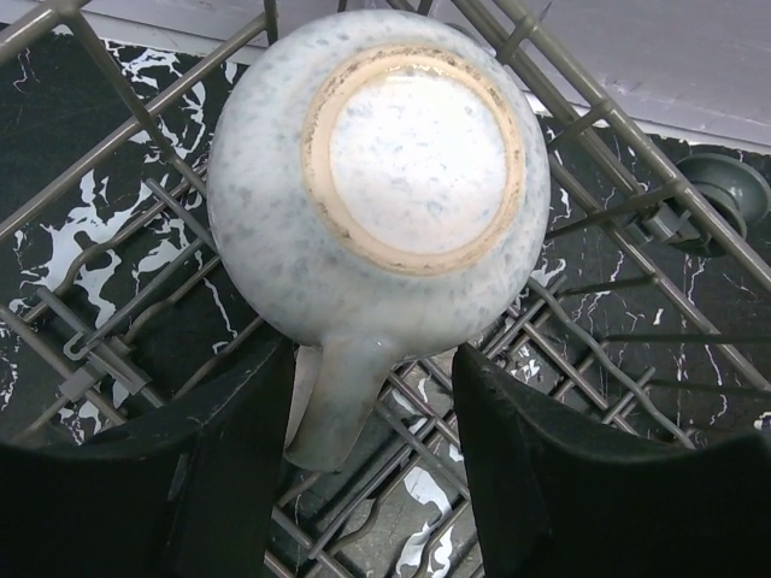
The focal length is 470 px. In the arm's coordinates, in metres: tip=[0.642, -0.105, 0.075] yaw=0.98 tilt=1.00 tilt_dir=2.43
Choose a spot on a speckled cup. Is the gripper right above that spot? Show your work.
Speckled cup: pixel (378, 167)
Where the gripper would land: (371, 352)
Gap right in the picture ≈ -0.008 m
Gap up in the picture ≈ 0.038 m
Picture right, in the arm's axes = (cos(yaw), sin(yaw)) = (cos(0.98), sin(0.98)) = (0.557, 0.830)
Picture up, in the arm's axes = (-sin(yaw), cos(yaw)) = (-0.830, 0.557)
Move = gap right * picture right + gap up * picture up = -0.008 * (0.557, 0.830) + 0.038 * (-0.830, 0.557) = (-0.036, 0.015) m
New position = tip + move = (0.642, -0.105) + (-0.036, 0.015) = (0.606, -0.090) m
Distance to move = sqrt((-0.036)^2 + 0.015^2) = 0.039 m
Lined up (within 0.02 m)? 0.039 >= 0.02, so no
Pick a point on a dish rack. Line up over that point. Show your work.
Dish rack: pixel (545, 334)
Where the gripper would land: (371, 352)
Gap right in the picture ≈ 0.086 m
Gap up in the picture ≈ 0.008 m
Picture right, in the arm's axes = (cos(yaw), sin(yaw)) = (cos(0.98), sin(0.98)) = (0.557, 0.830)
Picture up, in the arm's axes = (-sin(yaw), cos(yaw)) = (-0.830, 0.557)
Move = gap right * picture right + gap up * picture up = 0.086 * (0.557, 0.830) + 0.008 * (-0.830, 0.557) = (0.041, 0.076) m
New position = tip + move = (0.642, -0.105) + (0.041, 0.076) = (0.683, -0.029) m
Distance to move = sqrt(0.041^2 + 0.076^2) = 0.086 m
Already lined up (within 0.02 m)? 0.086 >= 0.02, so no
